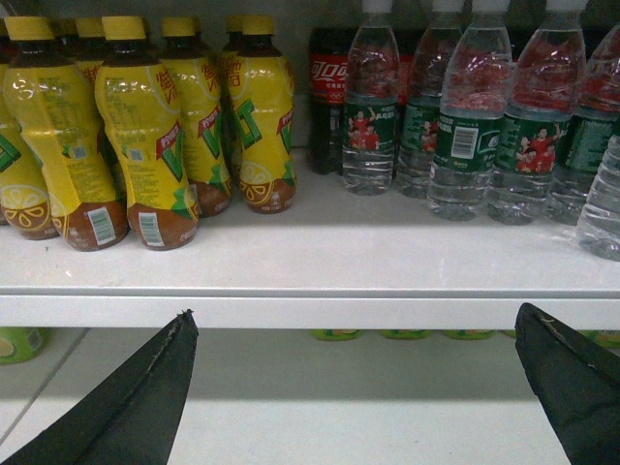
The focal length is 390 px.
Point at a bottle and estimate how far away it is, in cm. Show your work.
Position in the image: (137, 94)
Endpoints: (110, 140), (180, 121)
Apparent size = sqrt((180 - 110)^2 + (140 - 121)^2) = 73 px
Physical size: about 5.9 cm
Distance = focal length * physical size / apparent size = 390 * 5.9 / 73 = 31.5 cm
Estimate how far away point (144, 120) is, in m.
0.32
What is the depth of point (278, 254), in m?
0.38
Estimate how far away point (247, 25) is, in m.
0.37
